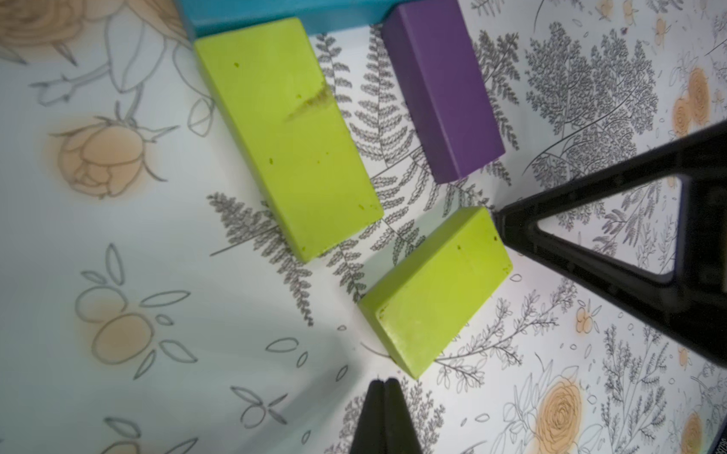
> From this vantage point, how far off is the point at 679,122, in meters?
Roughly 0.214 meters.
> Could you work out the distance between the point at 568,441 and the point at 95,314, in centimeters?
Estimated: 21.8 centimeters.
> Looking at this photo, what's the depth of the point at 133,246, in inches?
Around 3.2 inches.
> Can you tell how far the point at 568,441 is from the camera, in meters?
That's 0.154 meters.
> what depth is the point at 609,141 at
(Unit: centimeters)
It's roughly 17.3 centimeters from the lens.
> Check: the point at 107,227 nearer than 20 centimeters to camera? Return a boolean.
True
